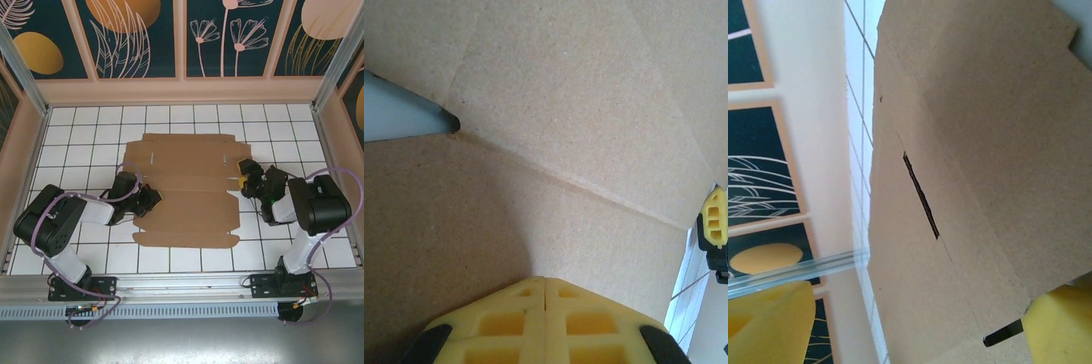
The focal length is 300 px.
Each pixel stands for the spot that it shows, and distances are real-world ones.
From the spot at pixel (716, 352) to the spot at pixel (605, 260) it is 0.644 m.
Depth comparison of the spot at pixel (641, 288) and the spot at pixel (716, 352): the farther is the spot at pixel (716, 352).
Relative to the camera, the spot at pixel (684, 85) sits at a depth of 0.185 m.
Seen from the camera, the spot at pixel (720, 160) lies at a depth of 0.340 m.
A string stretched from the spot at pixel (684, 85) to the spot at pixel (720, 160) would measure 0.194 m.
